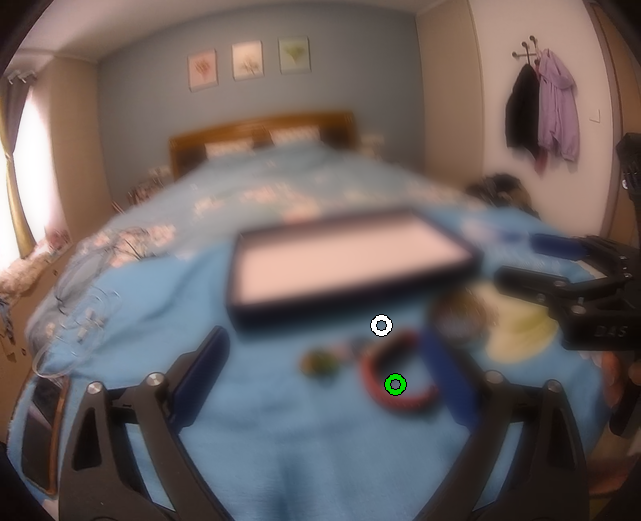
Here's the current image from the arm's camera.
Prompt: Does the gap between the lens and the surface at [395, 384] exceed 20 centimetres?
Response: No

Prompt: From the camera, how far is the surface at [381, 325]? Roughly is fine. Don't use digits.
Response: Twenty-two centimetres

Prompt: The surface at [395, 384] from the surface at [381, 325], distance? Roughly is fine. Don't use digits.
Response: Seven centimetres

